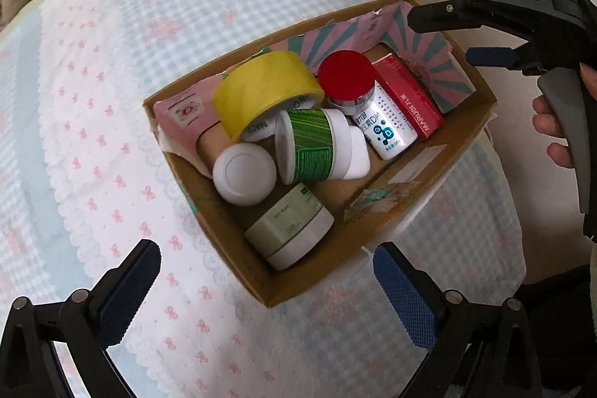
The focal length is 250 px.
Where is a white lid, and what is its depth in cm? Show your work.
Location: (243, 172)
Opposite edges: (212, 174), (276, 174)
Span in the image = 276 - 212 = 64 px
True span ≈ 5.1 cm
Depth = focal length · true span / span in the image = 250 · 5.1 / 64 = 19.9 cm
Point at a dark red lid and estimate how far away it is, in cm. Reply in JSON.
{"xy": [346, 75], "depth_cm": 20.4}
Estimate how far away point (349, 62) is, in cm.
20.5
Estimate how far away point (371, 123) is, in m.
0.233
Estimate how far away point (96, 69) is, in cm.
26.5
